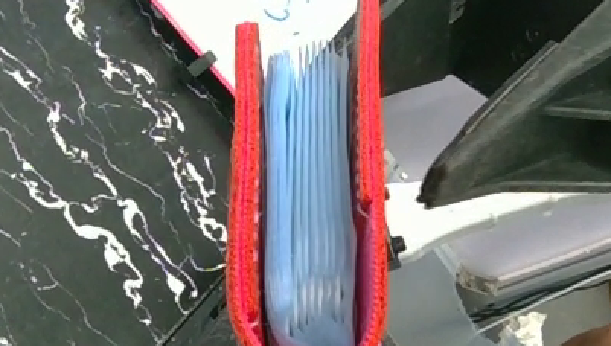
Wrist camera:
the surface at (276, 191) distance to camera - 8.9 cm.
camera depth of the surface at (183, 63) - 69.8 cm.
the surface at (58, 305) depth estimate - 49.0 cm.
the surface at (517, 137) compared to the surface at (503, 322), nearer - The surface at (517, 137).
